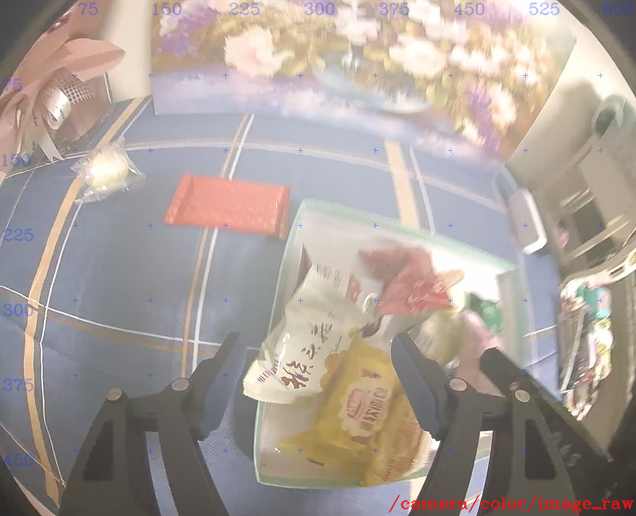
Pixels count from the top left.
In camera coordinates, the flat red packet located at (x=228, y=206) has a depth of 211 millimeters.
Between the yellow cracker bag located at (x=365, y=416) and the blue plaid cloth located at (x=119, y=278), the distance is 235 millimeters.
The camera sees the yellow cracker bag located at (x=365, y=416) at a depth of 134 millimeters.
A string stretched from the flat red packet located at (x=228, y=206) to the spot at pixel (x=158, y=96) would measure 237 millimeters.
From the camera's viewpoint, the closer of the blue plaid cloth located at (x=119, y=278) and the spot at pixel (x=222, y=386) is the spot at pixel (x=222, y=386).
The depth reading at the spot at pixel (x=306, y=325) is 148 millimeters.
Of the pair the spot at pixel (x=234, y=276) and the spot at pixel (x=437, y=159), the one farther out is the spot at pixel (x=437, y=159).
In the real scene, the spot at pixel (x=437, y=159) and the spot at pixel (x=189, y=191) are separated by 355 millimeters, point to point.
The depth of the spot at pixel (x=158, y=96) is 222 millimeters.
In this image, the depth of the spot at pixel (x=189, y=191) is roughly 210 millimeters.
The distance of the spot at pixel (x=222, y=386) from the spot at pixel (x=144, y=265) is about 167 millimeters.
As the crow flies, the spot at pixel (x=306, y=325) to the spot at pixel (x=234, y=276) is 87 millimeters.
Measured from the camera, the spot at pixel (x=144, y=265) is 183 millimeters away.
